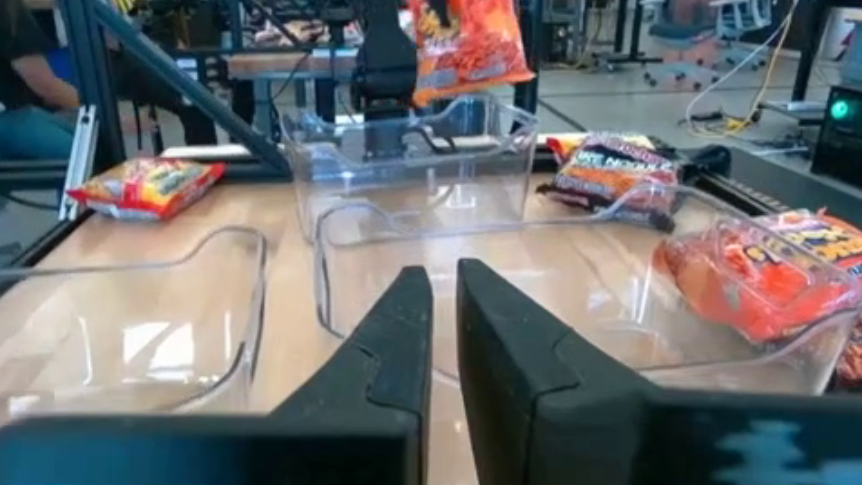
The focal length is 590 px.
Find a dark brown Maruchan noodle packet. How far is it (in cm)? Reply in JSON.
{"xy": [612, 165], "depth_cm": 62.6}
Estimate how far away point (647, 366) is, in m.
0.39
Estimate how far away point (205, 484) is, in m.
0.04
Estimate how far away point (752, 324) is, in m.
0.35
